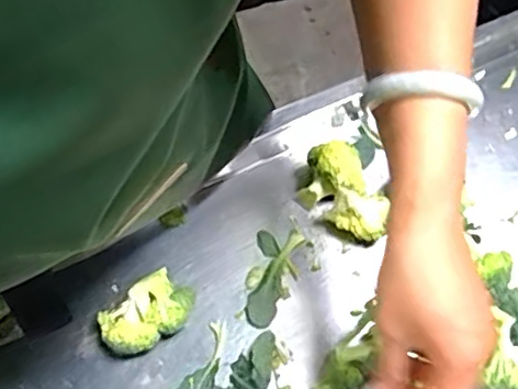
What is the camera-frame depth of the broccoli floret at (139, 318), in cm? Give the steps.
Edge pixels: (109, 352), (189, 288)
Actual size across the line of sight ≈ 8.4 cm
Size in the image = √((189 - 109)² + (352 - 288)²) = 102 px
Focal length ≈ 640 px
Distance = focal length · actual size / size in the image = 640 · 8.4 / 102 = 52.7 cm
